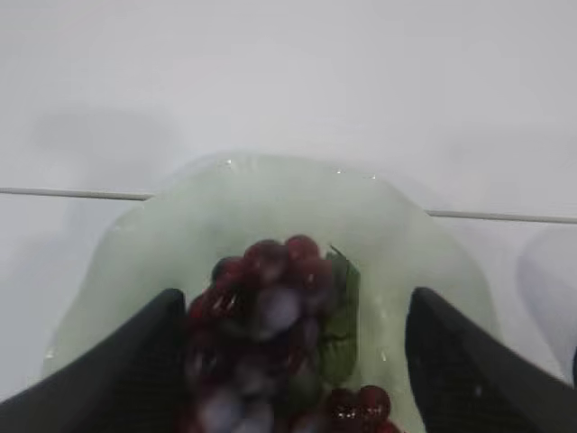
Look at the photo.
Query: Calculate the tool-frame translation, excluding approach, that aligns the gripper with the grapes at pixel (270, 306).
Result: 10 millimetres to the left and 31 millimetres down.
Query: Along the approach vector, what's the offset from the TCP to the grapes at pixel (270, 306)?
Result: 51 millimetres.
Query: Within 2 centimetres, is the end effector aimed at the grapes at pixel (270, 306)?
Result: No.
